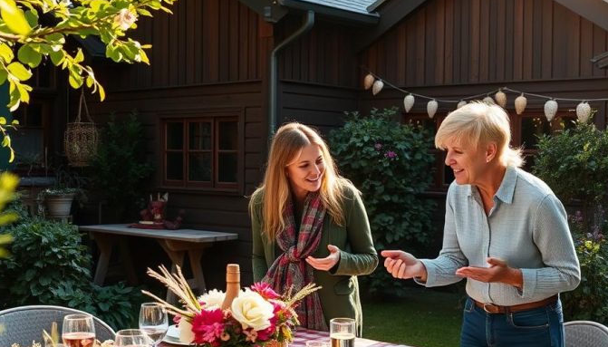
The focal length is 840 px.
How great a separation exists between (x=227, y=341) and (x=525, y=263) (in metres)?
1.24

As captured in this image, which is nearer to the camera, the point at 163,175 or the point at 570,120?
the point at 570,120

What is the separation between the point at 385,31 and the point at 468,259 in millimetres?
7149

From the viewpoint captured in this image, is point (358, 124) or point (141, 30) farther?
point (141, 30)

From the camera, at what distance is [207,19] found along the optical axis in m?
10.2

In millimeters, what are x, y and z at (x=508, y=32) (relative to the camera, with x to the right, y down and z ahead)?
(2259, -1558, 9390)

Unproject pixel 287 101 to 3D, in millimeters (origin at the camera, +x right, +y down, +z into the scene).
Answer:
(-185, -808, 9574)

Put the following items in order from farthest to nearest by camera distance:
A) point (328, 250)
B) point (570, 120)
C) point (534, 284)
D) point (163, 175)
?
point (163, 175) > point (570, 120) > point (328, 250) > point (534, 284)

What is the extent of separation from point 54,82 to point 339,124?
4038 mm

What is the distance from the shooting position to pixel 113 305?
8091mm

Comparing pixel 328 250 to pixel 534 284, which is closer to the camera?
pixel 534 284

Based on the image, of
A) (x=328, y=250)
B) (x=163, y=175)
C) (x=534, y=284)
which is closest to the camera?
(x=534, y=284)

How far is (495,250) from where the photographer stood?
3116 millimetres

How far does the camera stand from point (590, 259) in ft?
19.1

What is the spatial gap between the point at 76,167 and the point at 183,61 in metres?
1.96

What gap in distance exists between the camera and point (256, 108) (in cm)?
960

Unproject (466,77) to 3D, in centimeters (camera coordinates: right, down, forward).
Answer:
(184, -109, 964)

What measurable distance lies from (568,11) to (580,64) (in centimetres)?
60

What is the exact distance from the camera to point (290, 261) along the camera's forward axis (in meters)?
3.83

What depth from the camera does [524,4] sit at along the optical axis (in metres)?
9.29

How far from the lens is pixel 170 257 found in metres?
9.67

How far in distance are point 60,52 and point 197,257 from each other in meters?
7.88

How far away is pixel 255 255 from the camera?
13.1ft
